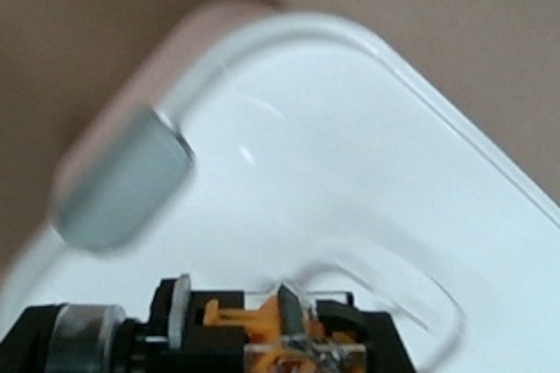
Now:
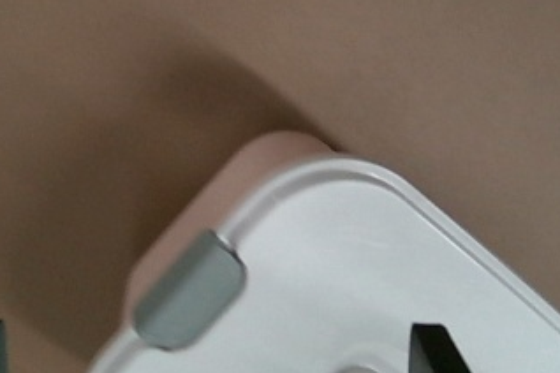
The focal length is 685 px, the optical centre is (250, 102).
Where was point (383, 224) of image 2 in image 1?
[357, 97]
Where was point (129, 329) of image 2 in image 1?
[51, 230]
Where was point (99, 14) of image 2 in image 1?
out of view
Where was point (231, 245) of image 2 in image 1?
[175, 127]
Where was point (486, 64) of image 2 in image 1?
out of view
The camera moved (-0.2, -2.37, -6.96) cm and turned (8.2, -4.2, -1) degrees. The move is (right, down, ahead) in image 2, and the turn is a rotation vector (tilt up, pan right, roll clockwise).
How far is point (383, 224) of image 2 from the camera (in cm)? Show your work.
Match in image 1: (357, 97)
Lens distortion: small
Without the rotation = (357, 97) rotated by (-8.2, 4.2, 1) degrees = (410, 199)
Shift in x = 410 - 383 = 27 px
Pixels from centre = 410 - 250 = 160 px
Depth = (focal length × move right - pixels from centre × move ahead) / shift = (685 × (-0.2) - 160 × (-6.96)) / 27 = (-137 - (-1113.6)) / 27 = 976.6 / 27 = 36.2 cm
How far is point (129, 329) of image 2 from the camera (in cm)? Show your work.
Match in image 1: (51, 230)
Lens distortion: small
Without the rotation = (51, 230) rotated by (-8.2, 4.2, 1) degrees = (95, 328)
Shift in x = 95 - 129 = -34 px
Pixels from centre = 95 - 250 = -155 px
Depth = (focal length × move right - pixels from centre × move ahead) / shift = (685 × (-0.2) - (-155) × (-6.96)) / (-34) = (-137 - 1078.8) / (-34) = -1215.8 / (-34) = 35.8 cm
